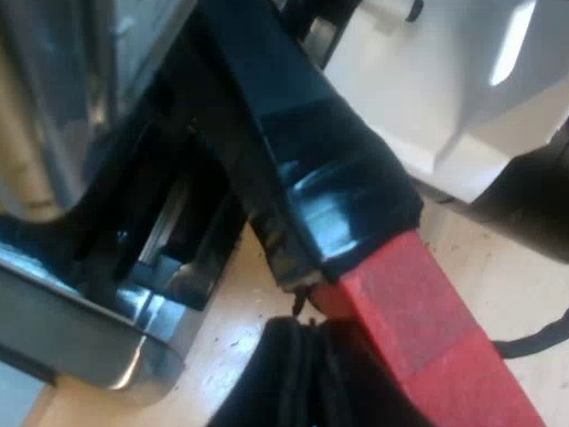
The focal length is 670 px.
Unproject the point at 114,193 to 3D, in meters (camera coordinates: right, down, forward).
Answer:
(-0.065, -0.008, 0.255)

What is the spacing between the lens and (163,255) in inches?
9.98

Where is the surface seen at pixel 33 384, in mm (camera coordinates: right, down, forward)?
(-87, 59, 234)

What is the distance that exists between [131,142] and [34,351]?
0.279 feet

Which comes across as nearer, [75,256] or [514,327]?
[75,256]

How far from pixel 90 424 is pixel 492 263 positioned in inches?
8.22

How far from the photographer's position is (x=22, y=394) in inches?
9.15

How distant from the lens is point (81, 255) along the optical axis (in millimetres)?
245

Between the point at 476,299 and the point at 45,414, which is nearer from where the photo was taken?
the point at 45,414

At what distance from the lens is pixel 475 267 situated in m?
0.344

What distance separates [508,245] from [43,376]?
0.776 feet

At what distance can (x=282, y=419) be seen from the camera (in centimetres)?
8.2

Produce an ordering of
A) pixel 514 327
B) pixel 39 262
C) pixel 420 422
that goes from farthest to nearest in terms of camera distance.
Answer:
pixel 514 327
pixel 39 262
pixel 420 422

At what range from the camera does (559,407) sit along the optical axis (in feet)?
1.089

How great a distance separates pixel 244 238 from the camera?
317 millimetres

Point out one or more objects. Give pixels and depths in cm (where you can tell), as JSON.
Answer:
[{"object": "chrome drip tray", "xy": [90, 333], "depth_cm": 23.9}, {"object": "handle", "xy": [302, 162]}, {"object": "espresso machine", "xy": [25, 96]}]

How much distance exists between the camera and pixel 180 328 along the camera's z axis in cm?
26.0
